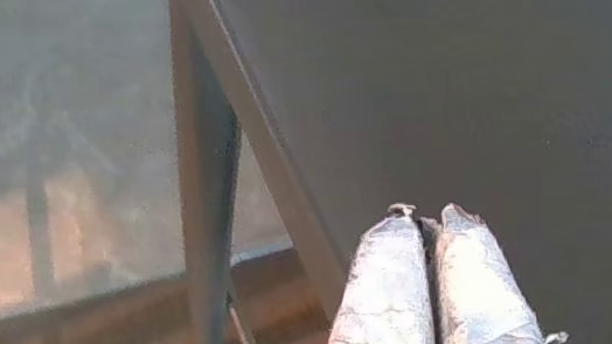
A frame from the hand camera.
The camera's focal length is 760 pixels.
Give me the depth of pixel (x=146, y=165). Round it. 106 centimetres
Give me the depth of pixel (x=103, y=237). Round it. 98 centimetres
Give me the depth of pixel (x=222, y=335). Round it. 80 centimetres
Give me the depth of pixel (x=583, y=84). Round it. 38 centimetres
